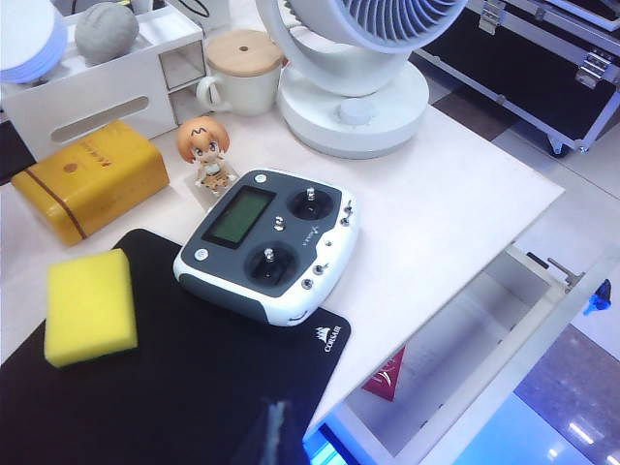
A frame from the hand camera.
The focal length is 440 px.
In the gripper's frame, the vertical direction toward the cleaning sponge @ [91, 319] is down.
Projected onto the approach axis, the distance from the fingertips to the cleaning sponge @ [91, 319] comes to 24.3 centimetres.
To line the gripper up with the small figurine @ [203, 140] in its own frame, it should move 11.7 centimetres to the left and 6.2 centimetres down.
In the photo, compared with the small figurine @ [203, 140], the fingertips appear lower.
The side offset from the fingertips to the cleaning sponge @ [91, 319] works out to 19.7 centimetres to the left.
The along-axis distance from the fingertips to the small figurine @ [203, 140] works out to 39.3 centimetres.
